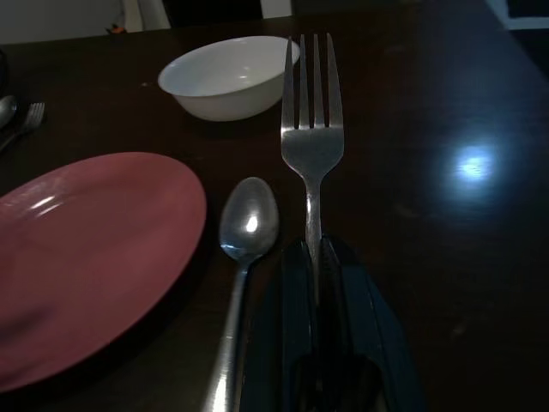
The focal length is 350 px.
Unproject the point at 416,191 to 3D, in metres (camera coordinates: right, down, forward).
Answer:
(0.102, -0.008, 0.248)

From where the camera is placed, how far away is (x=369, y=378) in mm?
65

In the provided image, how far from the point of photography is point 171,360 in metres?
0.19

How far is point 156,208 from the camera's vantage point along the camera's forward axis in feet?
0.87

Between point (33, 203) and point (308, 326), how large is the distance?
30.8 cm

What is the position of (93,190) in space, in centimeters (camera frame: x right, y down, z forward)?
(-16.0, -1.0, 29.9)

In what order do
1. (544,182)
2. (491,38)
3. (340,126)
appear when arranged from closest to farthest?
(340,126)
(544,182)
(491,38)

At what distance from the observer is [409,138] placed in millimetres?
294

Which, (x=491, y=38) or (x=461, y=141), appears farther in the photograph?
(x=491, y=38)

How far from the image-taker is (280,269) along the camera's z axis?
0.287 ft

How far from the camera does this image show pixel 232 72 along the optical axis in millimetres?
400

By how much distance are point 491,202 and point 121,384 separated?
25.3 centimetres

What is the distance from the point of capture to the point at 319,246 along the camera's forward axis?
0.10 m

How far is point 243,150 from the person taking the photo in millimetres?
317

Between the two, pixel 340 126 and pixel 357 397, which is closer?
pixel 357 397

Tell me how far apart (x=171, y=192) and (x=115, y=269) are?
0.229ft

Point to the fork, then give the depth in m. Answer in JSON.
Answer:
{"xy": [312, 146], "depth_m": 0.129}

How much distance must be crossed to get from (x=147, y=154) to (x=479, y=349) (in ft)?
0.91
